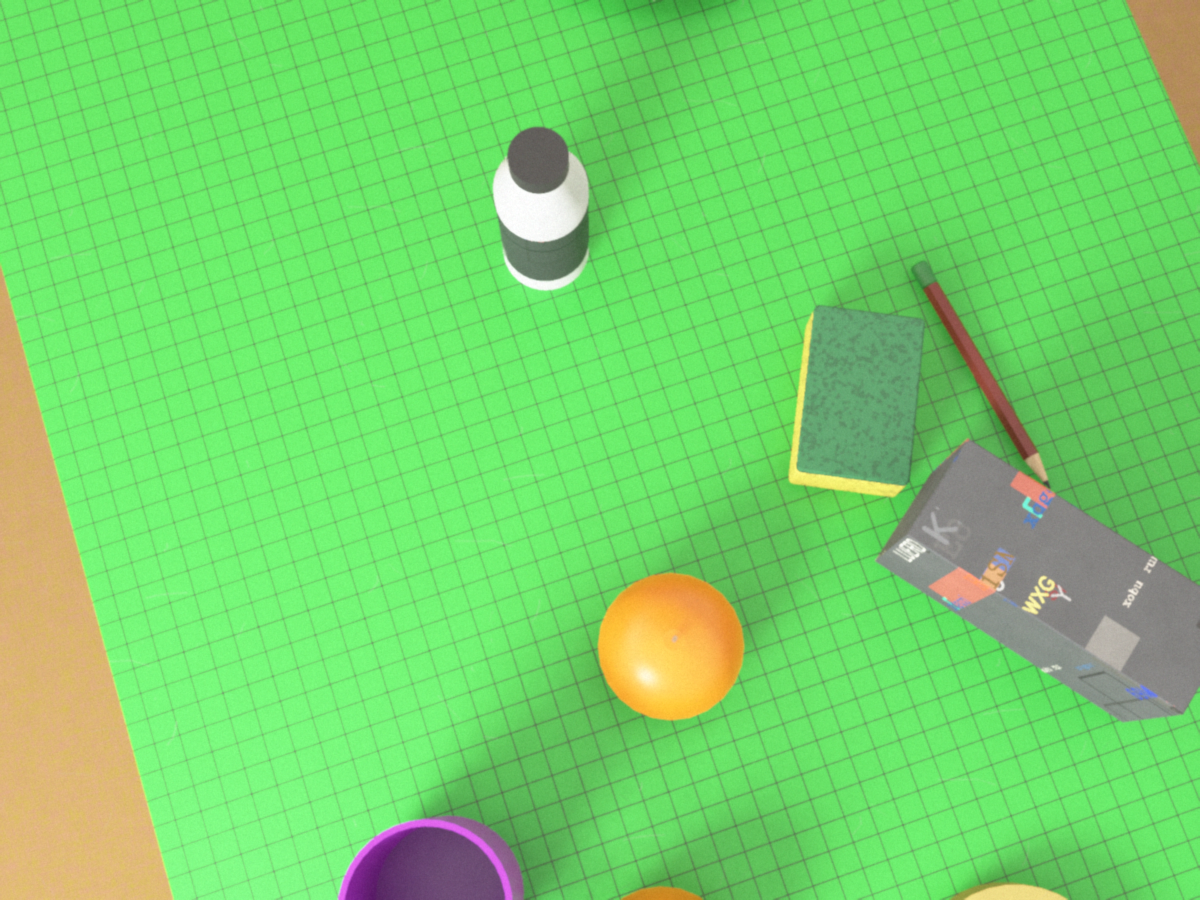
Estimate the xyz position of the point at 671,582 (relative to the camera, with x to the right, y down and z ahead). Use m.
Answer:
(0.036, 0.067, 0.804)

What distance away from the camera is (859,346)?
85.0 cm

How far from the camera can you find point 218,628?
2.805 ft

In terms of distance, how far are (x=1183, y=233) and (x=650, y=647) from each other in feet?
1.301

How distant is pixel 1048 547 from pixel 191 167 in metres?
0.518

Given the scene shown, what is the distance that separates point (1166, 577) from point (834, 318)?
21.6cm

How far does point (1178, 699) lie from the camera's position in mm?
759

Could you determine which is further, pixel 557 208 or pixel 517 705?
pixel 517 705

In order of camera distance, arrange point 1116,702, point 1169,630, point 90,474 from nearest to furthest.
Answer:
point 1169,630 < point 1116,702 < point 90,474

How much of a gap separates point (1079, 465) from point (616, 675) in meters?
0.287

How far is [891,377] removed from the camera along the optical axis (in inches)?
33.33

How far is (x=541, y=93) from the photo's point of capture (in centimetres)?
92.1

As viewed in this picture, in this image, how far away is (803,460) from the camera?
0.837 m

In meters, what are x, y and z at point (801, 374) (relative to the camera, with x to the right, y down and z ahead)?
(0.112, -0.042, 0.878)

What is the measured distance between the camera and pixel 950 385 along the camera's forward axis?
88.5 cm

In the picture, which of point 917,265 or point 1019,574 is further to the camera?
point 917,265

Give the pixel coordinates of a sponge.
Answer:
(857,401)

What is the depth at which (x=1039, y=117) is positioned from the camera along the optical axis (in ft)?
3.014

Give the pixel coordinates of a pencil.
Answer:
(979, 368)
